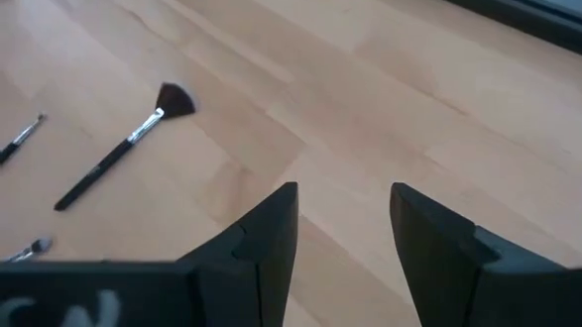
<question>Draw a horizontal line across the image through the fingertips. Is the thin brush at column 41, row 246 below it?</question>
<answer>yes</answer>
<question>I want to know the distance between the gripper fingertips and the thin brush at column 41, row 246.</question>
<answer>294mm</answer>
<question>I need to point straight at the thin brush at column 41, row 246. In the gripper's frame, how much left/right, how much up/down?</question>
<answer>left 240mm, then down 114mm</answer>
